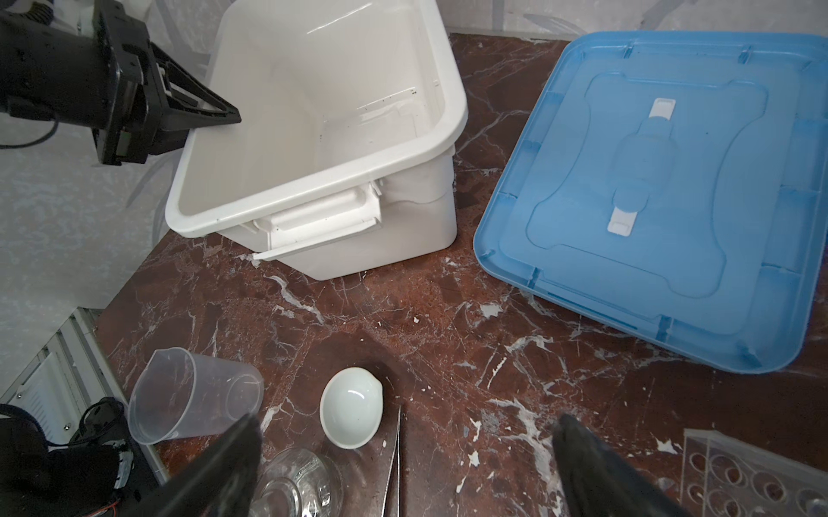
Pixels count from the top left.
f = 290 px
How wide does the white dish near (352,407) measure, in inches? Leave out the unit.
2.6
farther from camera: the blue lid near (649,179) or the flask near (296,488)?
blue lid
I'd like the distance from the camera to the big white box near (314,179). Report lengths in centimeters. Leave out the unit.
20.2
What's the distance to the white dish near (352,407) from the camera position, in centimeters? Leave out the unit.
28.7
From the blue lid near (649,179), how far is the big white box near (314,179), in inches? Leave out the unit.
12.6
